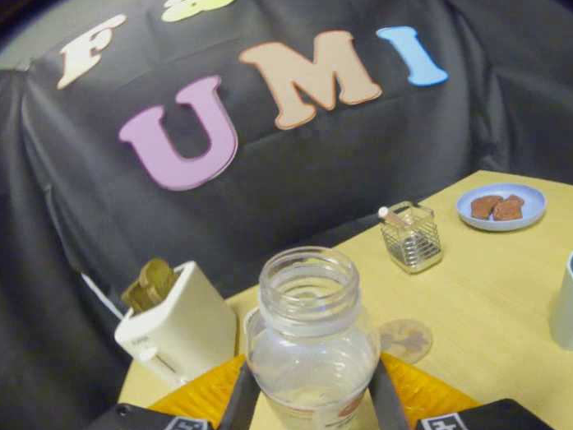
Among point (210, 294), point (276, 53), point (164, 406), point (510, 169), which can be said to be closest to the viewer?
point (164, 406)

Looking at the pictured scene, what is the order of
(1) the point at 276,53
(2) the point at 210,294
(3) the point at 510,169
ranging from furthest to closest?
(3) the point at 510,169, (1) the point at 276,53, (2) the point at 210,294

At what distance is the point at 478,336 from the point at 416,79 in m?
0.803

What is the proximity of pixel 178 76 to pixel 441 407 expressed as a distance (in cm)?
83.2

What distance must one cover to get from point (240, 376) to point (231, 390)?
0.54 inches

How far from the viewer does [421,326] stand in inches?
10.87

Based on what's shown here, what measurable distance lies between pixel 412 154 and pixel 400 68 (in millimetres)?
322

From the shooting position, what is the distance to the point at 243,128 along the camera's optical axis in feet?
2.121

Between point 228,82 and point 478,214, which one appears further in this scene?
point 228,82

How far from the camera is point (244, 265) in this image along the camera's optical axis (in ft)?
2.348

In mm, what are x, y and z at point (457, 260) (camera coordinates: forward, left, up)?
(365, -273, -76)

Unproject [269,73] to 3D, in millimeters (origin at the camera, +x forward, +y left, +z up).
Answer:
(622, 59, 432)

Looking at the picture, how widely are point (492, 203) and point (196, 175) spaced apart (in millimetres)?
689

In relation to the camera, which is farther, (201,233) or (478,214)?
(201,233)

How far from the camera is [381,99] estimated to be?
26.19 inches

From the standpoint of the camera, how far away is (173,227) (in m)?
0.674

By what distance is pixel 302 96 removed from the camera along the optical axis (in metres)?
0.643

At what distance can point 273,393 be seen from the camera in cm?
9.4

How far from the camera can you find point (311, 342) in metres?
0.091

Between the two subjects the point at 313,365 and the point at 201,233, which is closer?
the point at 313,365

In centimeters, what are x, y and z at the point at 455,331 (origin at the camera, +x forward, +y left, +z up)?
(24.5, -20.0, -15.4)

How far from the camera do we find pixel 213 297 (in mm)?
426

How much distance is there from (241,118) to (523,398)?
2.578 ft
